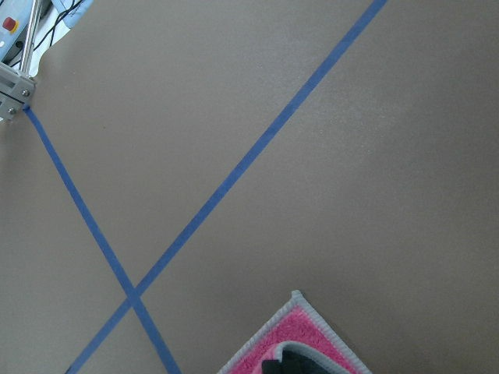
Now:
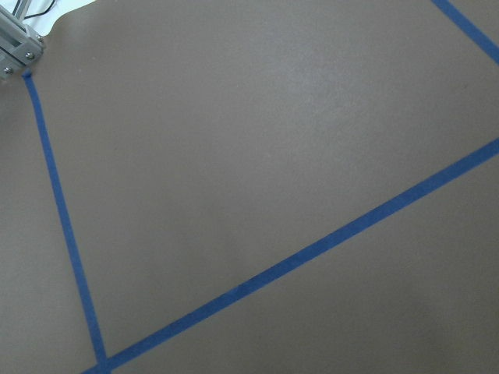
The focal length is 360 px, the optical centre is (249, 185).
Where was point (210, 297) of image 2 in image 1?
[206, 198]
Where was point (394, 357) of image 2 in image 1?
[377, 167]
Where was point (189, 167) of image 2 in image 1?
[164, 110]
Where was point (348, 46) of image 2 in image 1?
out of view
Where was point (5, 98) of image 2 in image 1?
[14, 135]
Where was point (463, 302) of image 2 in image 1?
[423, 94]
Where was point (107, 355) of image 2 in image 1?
[134, 285]
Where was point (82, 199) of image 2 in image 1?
[87, 177]
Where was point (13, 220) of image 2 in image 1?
[38, 219]
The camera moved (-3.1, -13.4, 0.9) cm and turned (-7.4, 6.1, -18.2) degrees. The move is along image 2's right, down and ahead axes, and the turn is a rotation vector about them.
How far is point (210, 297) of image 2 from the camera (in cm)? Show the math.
Same point in image 1: (206, 198)
Lens distortion: small
With the camera's turn undone = (206, 198) rotated by (7.4, -6.1, 18.2) degrees = (172, 131)
Disparity in y = 131 - 297 = -166 px
Pixels from centre = 131 - 185 = -54 px
Depth = (focal length * move down - pixels from centre * move ahead) / disparity = (360 * (-13.4) - (-54) * 0.9) / (-166) = (-4824 - (-48.6)) / (-166) = -4775.4 / (-166) = 28.8 cm
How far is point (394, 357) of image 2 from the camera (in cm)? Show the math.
Same point in image 1: (377, 167)
Lens distortion: small
With the camera's turn undone = (377, 167) rotated by (7.4, -6.1, 18.2) degrees = (343, 156)
Disparity in y = 156 - 357 = -201 px
Pixels from centre = 156 - 185 = -29 px
Depth = (focal length * move down - pixels from centre * move ahead) / disparity = (360 * (-13.4) - (-29) * 0.9) / (-201) = (-4824 - (-26.1)) / (-201) = -4797.9 / (-201) = 23.9 cm
